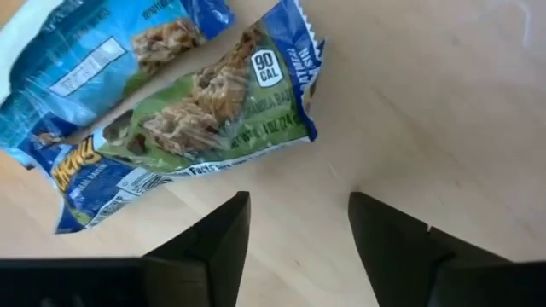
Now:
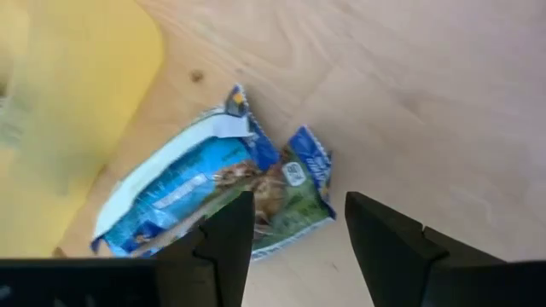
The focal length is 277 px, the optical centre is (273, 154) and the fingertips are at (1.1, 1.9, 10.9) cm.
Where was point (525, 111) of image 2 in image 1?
out of view
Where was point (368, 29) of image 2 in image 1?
out of view
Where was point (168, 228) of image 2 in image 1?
[84, 125]
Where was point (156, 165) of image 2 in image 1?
[31, 21]
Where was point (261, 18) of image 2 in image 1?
out of view
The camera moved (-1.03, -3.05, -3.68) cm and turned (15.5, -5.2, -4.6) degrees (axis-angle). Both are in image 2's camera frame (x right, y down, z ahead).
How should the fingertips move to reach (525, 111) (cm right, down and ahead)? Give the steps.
Match in image 1: out of view, so can't triangulate
Estimated depth ≈ 9.8 cm
Right of the camera = (x − centre x) × depth ÷ focal length = (525 − 273) × 9.8 ÷ 277 = 8.9 cm
Down from the camera = (y − centre y) × depth ÷ focal length = (111 − 154) × 9.8 ÷ 277 = -1.5 cm
Offset = (right, down, depth) − fingertips = (8.9, -1.5, 9.8) − (1.1, 1.9, 10.9) = (7.8, -3.4, -1.1) cm
Between the fingers? no
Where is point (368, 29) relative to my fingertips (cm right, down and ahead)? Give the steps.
Match in image 1: out of view, so can't triangulate
Estimated depth ≈ 11.1 cm
Right of the camera = (x − centre x) × depth ÷ focal length = (368 − 273) × 11.1 ÷ 277 = 3.8 cm
Down from the camera = (y − centre y) × depth ÷ focal length = (29 − 154) × 11.1 ÷ 277 = -5.0 cm
Offset = (right, down, depth) − fingertips = (3.8, -5.0, 11.1) − (1.1, 1.9, 10.9) = (2.7, -6.9, 0.2) cm
Between the fingers? no
